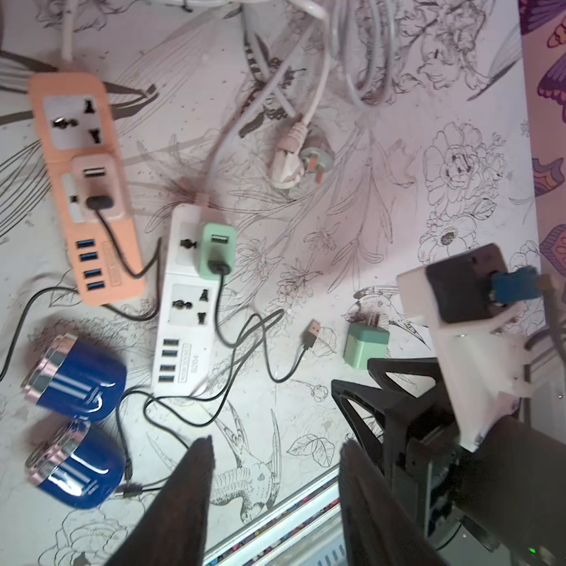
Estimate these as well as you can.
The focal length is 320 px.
[request] gripper to the green adapter at [366, 338]: go left or go right?
[reply] Right
[request] How far forward of the tool tip is the green adapter at [366, 338], along the tool axis?
[reply] ~0.226 m
[request] Hey, is the white plastic power strip at [184, 345] within 0.1 m of your fingertips right now?
[reply] No
